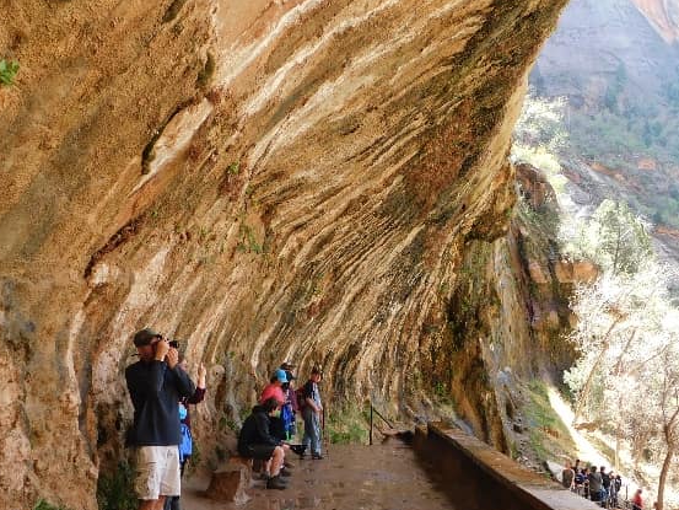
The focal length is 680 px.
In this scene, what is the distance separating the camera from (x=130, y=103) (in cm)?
403

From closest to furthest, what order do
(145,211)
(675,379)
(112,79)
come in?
(112,79) < (145,211) < (675,379)

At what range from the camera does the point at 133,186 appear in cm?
457

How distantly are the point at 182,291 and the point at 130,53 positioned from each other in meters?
3.31

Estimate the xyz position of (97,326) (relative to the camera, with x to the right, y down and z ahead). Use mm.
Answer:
(-1767, 526, 5121)

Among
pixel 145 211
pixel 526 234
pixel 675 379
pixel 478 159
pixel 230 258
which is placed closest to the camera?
pixel 145 211

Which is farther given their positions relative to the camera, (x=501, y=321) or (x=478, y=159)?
(x=501, y=321)

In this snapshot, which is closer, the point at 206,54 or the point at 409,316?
the point at 206,54

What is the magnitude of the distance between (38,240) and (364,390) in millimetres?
12668

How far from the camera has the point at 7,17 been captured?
10.4 ft

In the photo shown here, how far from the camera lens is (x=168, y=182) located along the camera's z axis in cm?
508

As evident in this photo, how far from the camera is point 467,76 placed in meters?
8.32

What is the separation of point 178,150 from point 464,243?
1442 cm

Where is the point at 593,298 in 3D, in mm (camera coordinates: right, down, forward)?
(10570, 1787, 27445)

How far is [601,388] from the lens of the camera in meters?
27.7

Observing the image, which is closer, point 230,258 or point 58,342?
point 58,342

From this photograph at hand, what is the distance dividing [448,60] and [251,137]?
9.32 feet

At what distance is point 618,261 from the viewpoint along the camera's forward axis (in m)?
34.7

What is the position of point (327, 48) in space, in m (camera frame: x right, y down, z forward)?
(-0.09, -1.65, 5.48)

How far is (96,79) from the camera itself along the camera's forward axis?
3.74 metres

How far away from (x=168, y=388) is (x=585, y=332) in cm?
2533

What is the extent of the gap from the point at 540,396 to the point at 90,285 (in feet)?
76.6

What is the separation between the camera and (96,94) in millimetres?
3790
